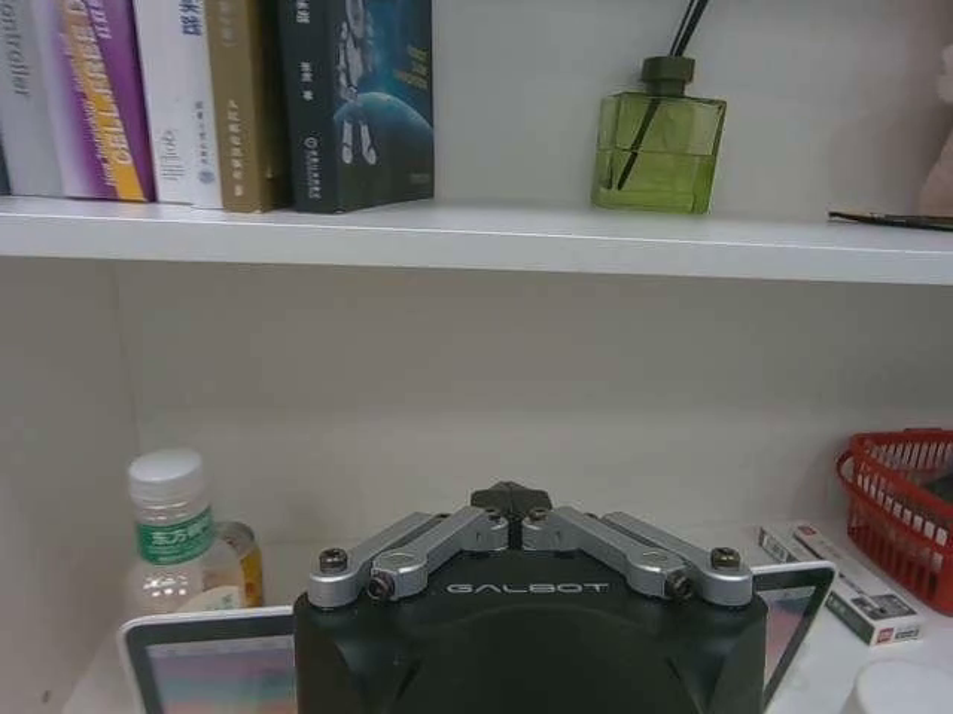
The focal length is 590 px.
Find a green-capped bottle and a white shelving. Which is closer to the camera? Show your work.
Green-capped bottle: at (660, 134), depth ≈ 46.5 cm
White shelving: at (411, 234), depth ≈ 26.7 cm
Comparison: 26.7 < 46.5
Answer: white shelving
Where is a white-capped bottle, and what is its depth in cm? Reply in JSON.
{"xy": [186, 571], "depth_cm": 33.9}
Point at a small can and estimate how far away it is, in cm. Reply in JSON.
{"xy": [236, 528], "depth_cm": 46.3}
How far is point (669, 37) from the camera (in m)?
0.478
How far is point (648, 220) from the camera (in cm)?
39.4
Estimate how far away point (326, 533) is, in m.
0.584
